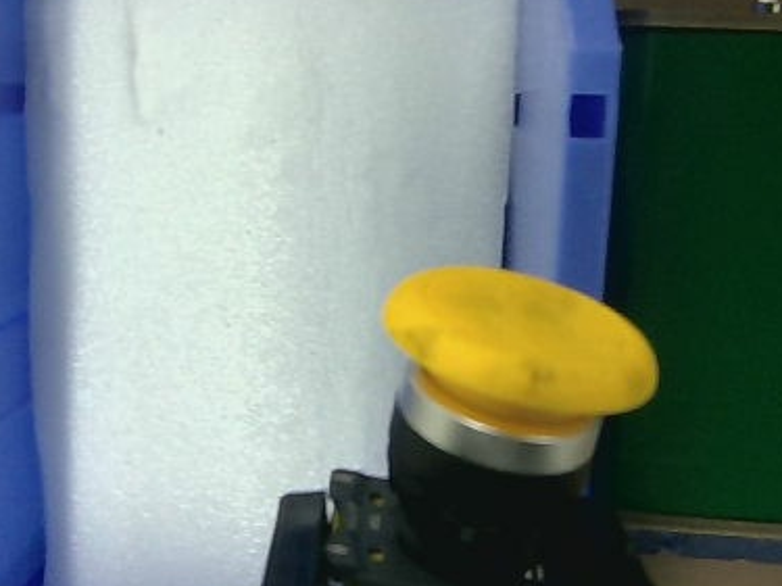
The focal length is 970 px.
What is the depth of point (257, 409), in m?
0.346
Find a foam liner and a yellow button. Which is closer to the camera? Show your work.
Foam liner: at (270, 119), depth ≈ 33.6 cm
Yellow button: at (516, 351), depth ≈ 13.3 cm
Compare the depths: 13.3 < 33.6
Closer to the camera: yellow button
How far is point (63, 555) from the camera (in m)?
0.356
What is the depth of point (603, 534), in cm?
14.1
